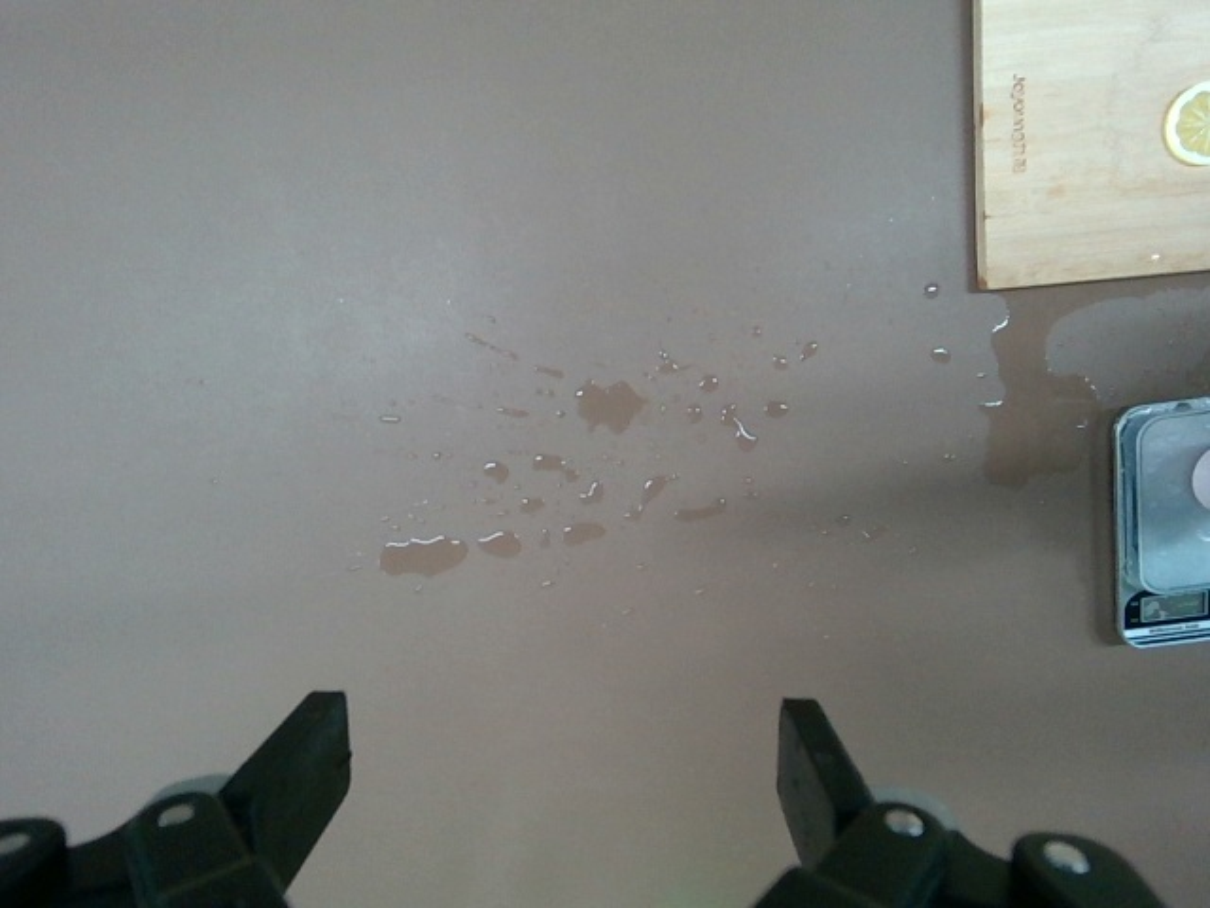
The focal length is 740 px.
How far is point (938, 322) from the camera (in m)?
0.580
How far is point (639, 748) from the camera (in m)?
0.636
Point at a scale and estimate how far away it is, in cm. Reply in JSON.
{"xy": [1161, 439], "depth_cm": 55.9}
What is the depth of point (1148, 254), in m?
0.560
